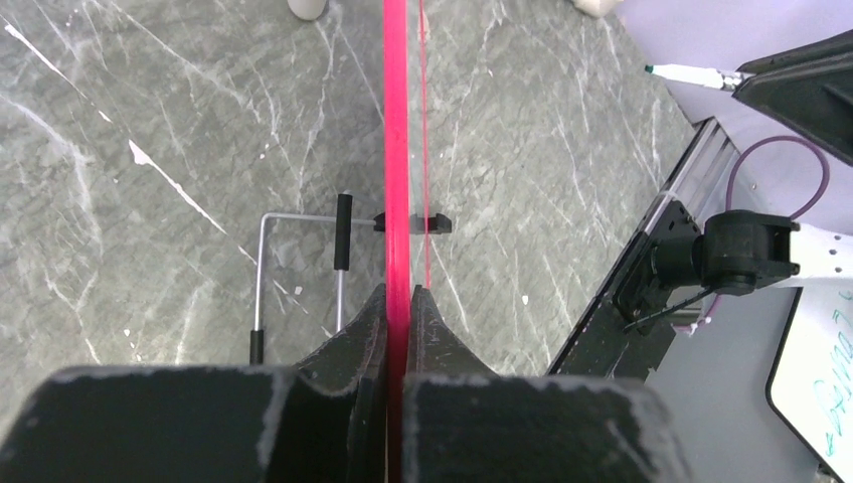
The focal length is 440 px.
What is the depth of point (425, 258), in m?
0.43
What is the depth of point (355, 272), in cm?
40.1
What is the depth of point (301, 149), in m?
0.40
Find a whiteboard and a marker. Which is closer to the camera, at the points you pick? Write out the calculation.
Whiteboard: pixel (810, 384), depth ≈ 68.5 cm
Marker: pixel (700, 75), depth ≈ 23.3 cm
Compare the depths: 23.3 < 68.5
Answer: marker
